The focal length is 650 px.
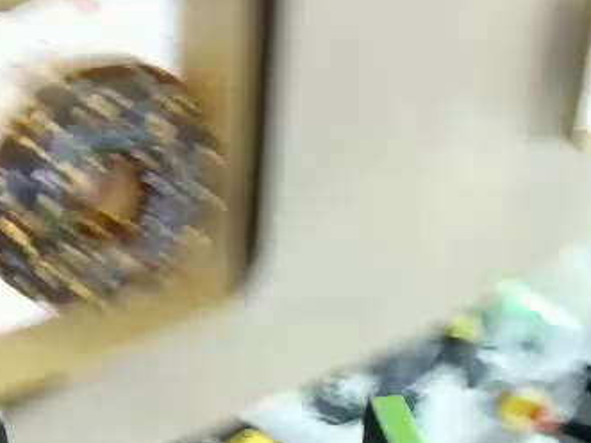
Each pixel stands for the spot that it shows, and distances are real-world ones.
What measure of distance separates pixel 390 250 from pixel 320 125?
0.367 feet

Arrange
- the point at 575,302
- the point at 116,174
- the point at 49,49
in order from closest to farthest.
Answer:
the point at 49,49, the point at 116,174, the point at 575,302

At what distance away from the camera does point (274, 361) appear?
1.207 ft

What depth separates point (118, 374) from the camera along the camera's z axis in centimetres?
29.8

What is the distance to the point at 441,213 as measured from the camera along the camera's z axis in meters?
0.42

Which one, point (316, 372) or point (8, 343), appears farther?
point (316, 372)

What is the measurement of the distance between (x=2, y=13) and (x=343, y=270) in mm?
247

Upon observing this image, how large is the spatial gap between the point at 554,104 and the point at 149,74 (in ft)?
1.17

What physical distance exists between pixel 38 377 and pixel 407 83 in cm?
24.1

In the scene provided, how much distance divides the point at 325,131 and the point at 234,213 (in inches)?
3.33

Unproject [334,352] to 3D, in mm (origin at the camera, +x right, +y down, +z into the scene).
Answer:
(26, 82, 404)

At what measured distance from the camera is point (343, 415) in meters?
0.71

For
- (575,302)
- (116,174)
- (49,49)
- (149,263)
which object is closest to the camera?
(49,49)

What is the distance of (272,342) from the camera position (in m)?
0.36

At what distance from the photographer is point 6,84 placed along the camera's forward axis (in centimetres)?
18.7

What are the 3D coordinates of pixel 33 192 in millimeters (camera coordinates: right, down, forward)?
(-85, -10, 197)

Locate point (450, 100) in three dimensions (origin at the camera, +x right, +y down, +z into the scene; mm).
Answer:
(94, -71, 377)

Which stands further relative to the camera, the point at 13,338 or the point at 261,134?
the point at 261,134

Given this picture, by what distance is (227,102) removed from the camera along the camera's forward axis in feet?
0.79

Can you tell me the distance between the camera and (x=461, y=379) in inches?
32.45

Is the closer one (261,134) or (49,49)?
(49,49)

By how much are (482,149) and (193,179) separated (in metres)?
0.25

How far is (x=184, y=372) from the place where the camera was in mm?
325
